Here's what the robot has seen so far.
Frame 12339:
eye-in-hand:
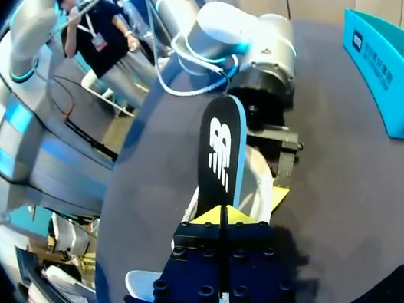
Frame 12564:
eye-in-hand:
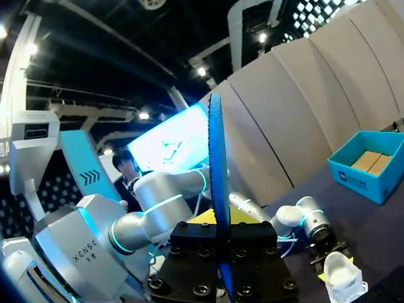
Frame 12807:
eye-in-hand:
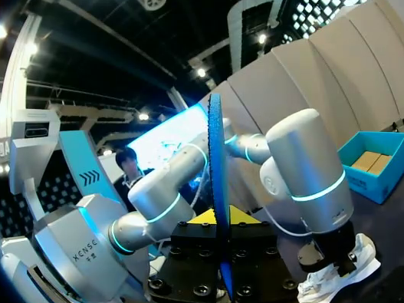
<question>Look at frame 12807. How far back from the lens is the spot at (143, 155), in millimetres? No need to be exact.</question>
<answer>1822</answer>
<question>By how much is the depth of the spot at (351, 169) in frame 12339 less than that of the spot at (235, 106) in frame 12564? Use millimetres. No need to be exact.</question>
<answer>1750</answer>
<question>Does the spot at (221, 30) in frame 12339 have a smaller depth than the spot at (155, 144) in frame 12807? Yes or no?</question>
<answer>yes</answer>
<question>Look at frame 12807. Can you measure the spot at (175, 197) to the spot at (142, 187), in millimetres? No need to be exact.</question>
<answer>87</answer>
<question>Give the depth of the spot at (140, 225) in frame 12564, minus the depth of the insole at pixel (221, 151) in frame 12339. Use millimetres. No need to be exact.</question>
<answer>263</answer>
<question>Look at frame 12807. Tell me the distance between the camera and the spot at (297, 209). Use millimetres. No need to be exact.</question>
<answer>701</answer>
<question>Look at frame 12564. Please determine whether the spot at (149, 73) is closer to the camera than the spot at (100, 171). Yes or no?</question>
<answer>no</answer>
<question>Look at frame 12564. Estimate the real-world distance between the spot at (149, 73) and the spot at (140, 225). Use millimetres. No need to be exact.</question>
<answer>5163</answer>
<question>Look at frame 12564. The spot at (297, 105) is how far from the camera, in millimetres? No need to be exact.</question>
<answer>1592</answer>
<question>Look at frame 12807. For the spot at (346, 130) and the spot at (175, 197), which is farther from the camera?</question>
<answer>spot at (346, 130)</answer>
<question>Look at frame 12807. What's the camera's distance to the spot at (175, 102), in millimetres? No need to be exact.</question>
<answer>5786</answer>
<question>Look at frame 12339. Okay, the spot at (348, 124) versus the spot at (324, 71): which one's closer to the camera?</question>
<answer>spot at (348, 124)</answer>
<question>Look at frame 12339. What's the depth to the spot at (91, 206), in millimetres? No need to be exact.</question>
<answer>589</answer>
